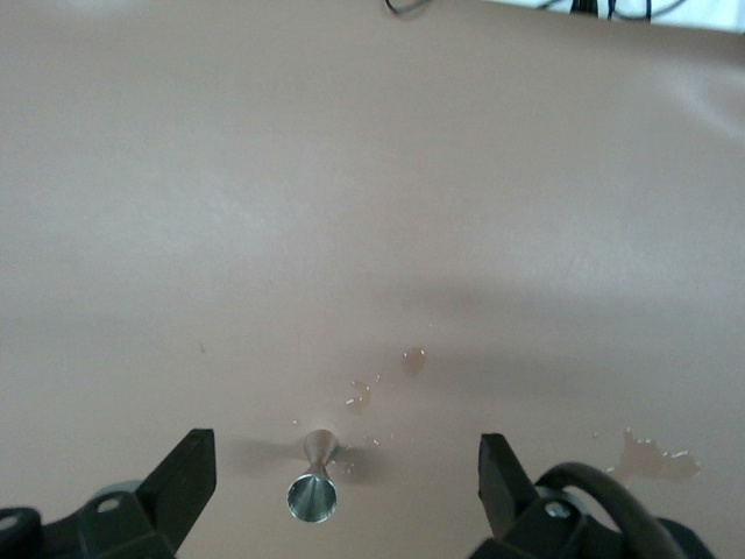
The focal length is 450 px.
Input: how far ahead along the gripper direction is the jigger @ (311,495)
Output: Around 25.5 centimeters to go.
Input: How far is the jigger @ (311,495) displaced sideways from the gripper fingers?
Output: My estimate is 5.3 centimeters left.
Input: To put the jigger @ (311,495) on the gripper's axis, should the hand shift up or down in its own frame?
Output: Move down.
